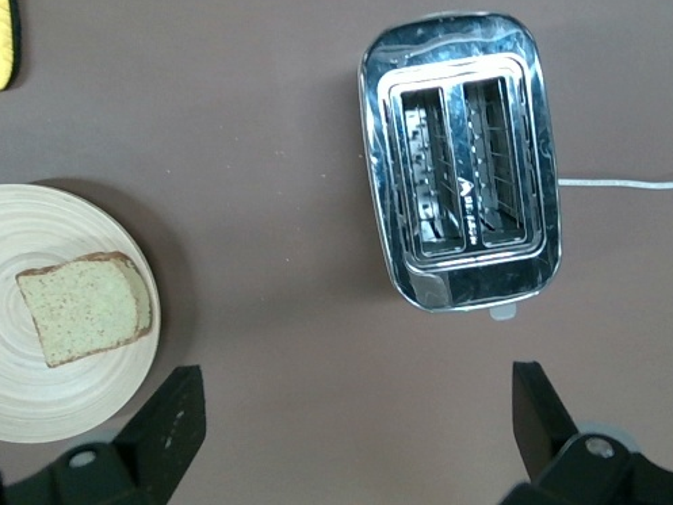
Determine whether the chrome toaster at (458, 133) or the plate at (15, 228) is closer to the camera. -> The chrome toaster is nearer.
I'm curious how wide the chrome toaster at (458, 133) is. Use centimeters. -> Roughly 15.4 cm.
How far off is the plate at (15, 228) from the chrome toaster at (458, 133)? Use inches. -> Somewhere around 20.4 in.
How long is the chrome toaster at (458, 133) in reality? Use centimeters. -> My estimate is 24.7 cm.
